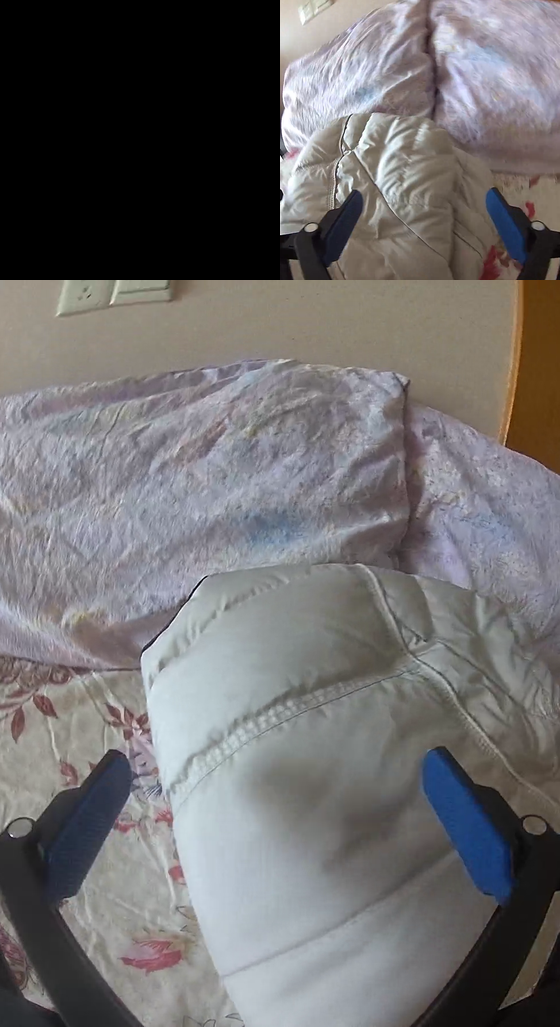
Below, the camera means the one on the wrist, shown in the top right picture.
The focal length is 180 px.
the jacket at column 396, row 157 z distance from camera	17.5 centimeters
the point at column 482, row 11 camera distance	24.4 centimeters
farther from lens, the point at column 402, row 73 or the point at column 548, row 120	the point at column 402, row 73
